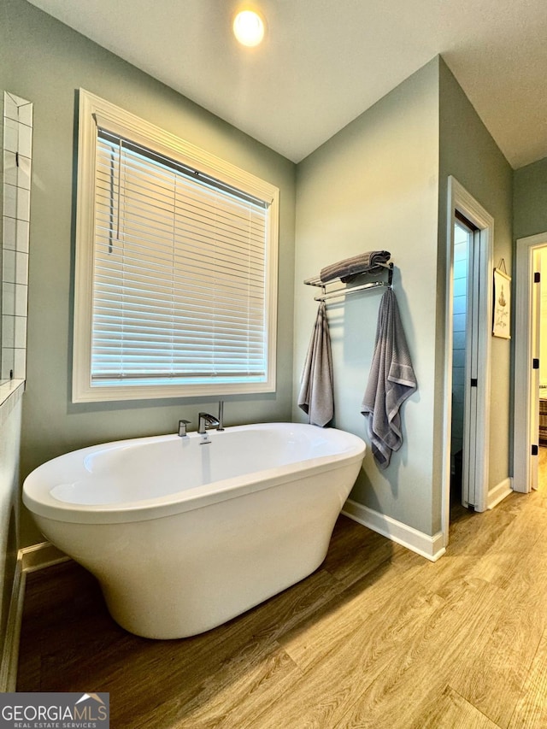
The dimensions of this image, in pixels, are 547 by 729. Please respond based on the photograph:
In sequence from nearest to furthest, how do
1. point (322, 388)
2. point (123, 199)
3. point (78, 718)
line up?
point (78, 718), point (123, 199), point (322, 388)

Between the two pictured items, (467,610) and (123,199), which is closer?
(467,610)

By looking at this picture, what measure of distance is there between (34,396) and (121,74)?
1828 mm

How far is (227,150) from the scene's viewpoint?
202 centimetres

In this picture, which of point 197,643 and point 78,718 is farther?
point 197,643

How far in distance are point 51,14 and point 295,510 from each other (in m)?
2.61

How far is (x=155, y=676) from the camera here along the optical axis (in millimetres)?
940

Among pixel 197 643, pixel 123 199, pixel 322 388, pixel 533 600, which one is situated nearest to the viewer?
pixel 197 643

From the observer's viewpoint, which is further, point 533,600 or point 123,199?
point 123,199

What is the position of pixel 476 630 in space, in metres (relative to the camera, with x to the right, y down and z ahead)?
(0.81, 1.06, 1.13)

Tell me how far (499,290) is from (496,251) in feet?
0.96

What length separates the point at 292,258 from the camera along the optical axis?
2.43m

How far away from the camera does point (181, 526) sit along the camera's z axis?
907 millimetres

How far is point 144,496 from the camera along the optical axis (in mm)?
1473

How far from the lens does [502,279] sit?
7.25ft

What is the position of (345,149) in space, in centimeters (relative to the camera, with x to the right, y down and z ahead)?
(52, -155, 204)

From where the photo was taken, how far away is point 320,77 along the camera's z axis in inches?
66.3

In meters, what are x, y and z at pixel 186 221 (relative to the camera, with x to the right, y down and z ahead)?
(-0.57, -0.94, 1.88)

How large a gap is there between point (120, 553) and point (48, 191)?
165 cm

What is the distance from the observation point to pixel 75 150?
4.79ft

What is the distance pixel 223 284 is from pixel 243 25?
1.29 meters

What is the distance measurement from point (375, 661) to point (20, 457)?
1.69m

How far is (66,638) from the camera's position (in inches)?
41.7
